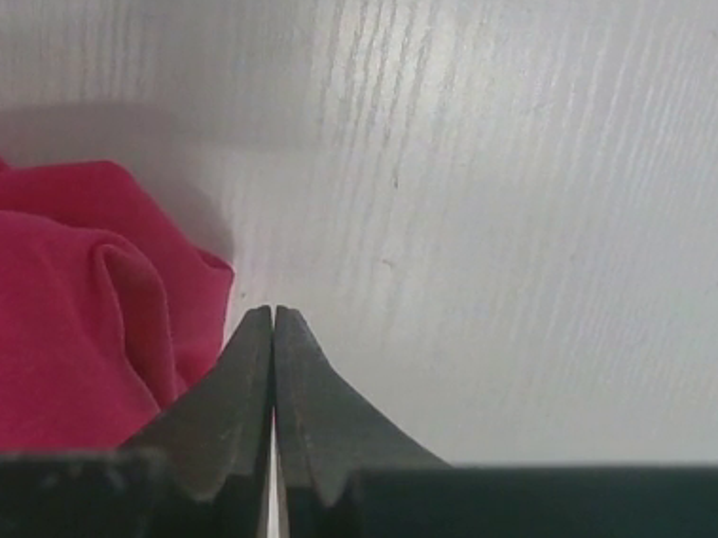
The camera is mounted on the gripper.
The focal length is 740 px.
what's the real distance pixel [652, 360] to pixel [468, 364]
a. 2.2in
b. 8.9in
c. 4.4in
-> a.
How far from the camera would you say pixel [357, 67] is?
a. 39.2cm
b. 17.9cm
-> b.
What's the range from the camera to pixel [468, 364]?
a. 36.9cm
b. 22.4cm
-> b.
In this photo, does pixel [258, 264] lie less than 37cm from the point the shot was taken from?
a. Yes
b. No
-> a.
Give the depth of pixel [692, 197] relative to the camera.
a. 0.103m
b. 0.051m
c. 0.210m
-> c.
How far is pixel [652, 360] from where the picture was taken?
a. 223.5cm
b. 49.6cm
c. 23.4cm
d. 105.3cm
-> c.
